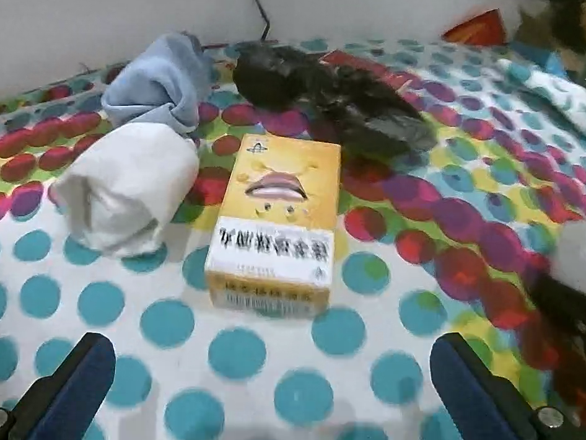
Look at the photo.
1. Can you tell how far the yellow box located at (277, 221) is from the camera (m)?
Approximately 0.159 m.
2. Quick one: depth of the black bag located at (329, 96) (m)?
Approximately 0.205 m.
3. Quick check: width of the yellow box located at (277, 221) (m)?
Approximately 0.049 m.
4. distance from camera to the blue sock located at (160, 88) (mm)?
Approximately 189 mm.
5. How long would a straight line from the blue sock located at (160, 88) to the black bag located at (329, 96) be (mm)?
Approximately 94 mm.
